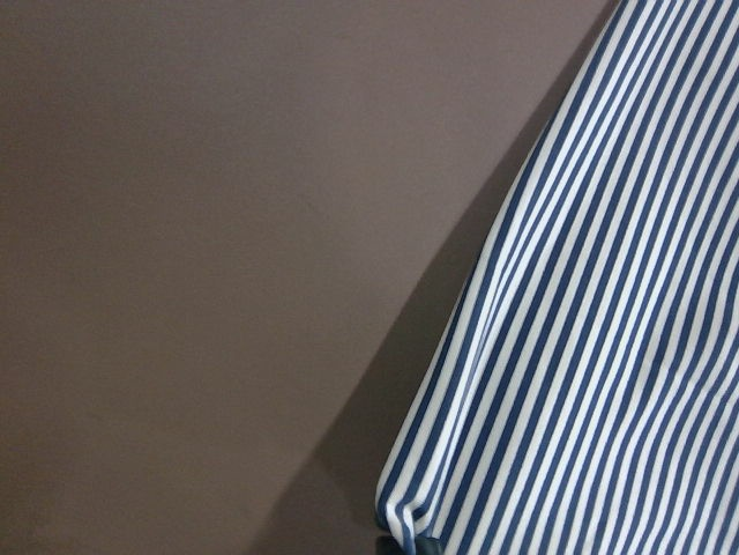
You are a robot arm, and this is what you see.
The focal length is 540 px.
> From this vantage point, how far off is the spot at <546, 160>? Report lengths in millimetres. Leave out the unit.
201
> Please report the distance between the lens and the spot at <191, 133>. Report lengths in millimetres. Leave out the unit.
201
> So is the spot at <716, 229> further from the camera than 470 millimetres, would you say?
Nope
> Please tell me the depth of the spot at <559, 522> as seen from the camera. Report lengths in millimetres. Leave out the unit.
188
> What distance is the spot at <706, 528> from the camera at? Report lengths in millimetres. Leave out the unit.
195
